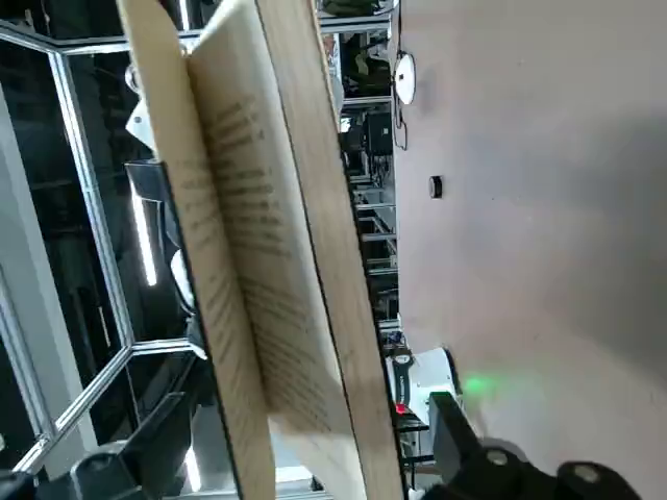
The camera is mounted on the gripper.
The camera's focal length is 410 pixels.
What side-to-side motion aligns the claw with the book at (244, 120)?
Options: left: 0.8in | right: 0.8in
left: 0.8in
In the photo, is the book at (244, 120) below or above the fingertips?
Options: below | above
above
